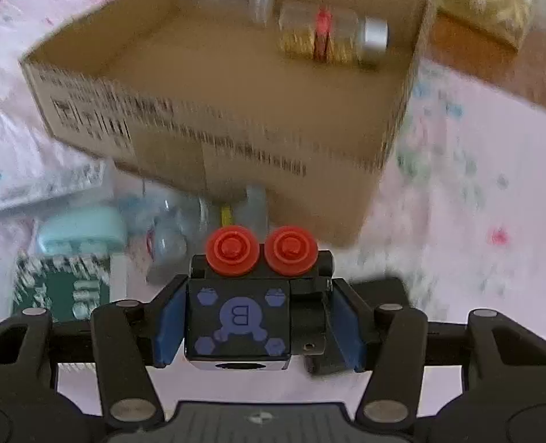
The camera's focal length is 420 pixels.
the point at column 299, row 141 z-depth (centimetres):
20.6
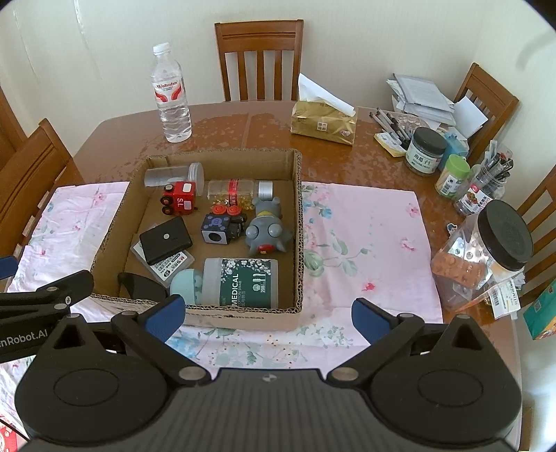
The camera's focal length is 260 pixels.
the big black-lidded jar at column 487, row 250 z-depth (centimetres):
21.6
